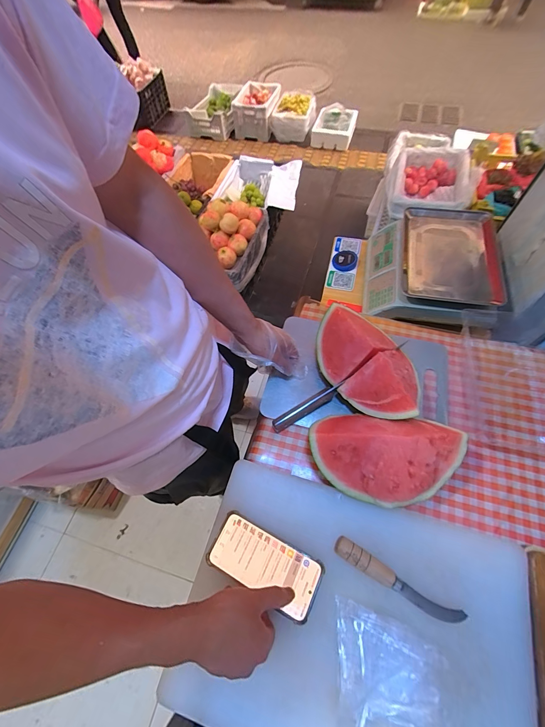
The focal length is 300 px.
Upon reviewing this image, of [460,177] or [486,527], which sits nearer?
[486,527]

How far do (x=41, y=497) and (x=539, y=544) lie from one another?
4.372 ft

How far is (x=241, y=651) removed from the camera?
12.82 inches

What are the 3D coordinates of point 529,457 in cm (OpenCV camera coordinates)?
(43.1, 15.8, 50.1)

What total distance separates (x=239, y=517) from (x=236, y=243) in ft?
4.22

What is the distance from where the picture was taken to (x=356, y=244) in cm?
94.2

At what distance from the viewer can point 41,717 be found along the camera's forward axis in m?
0.97

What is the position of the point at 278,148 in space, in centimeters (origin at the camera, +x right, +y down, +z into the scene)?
(4.8, -174.2, 242.0)

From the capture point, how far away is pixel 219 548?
0.43m

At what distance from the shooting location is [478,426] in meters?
0.53

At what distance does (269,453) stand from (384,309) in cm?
47.7

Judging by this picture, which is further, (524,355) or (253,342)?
(524,355)

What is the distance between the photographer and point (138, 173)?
32.0 centimetres

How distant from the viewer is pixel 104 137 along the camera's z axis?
0.26 m

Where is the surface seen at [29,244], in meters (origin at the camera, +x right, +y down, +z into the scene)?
(-0.153, -0.075, 0.188)

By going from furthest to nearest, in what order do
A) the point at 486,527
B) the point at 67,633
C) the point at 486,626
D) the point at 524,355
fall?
the point at 524,355
the point at 486,527
the point at 486,626
the point at 67,633

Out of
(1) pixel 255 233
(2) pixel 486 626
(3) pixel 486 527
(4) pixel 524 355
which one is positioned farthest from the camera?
(1) pixel 255 233

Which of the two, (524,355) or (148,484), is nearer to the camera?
(148,484)

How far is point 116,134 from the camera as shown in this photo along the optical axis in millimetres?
273

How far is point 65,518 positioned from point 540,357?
166.3 cm

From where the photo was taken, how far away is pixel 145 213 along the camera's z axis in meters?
0.34

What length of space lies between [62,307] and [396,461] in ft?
1.40

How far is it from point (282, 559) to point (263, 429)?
0.20 metres
